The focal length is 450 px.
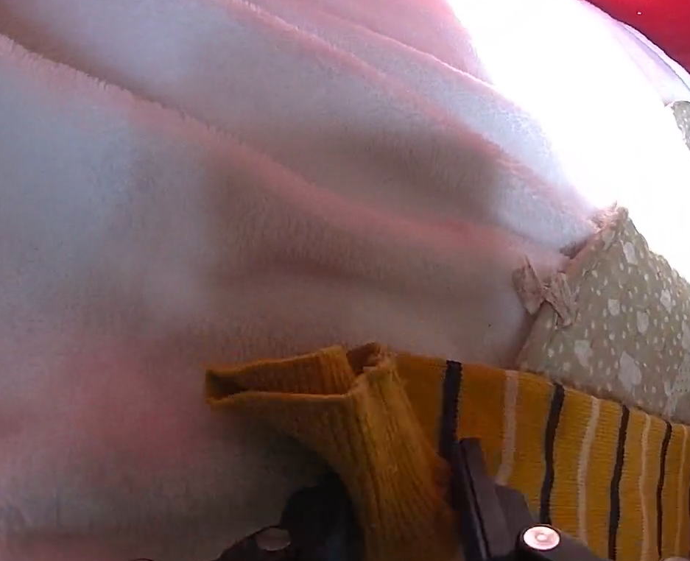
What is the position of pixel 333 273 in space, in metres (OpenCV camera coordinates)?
(-0.003, -0.002, 0.126)

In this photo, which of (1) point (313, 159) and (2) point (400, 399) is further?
(1) point (313, 159)

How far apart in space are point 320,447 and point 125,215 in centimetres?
7.3

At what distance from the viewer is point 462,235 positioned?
0.148 m

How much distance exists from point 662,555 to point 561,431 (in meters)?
0.097

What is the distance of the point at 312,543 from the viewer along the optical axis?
74 millimetres

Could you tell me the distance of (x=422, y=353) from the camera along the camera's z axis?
0.128 m

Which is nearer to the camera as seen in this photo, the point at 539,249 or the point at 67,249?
the point at 67,249

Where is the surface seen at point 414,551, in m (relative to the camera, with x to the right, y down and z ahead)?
(0.014, 0.059, 0.085)

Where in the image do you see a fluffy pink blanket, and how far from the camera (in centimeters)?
(117, 208), 10.4 centimeters

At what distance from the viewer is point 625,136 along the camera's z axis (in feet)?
0.803

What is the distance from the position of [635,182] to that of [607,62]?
130 millimetres

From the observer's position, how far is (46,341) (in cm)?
8.7

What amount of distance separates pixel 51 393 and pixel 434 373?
10.1cm

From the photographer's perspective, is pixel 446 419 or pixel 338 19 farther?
pixel 338 19

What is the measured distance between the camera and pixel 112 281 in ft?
0.325

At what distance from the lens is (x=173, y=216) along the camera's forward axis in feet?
0.363

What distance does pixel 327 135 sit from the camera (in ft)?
0.457
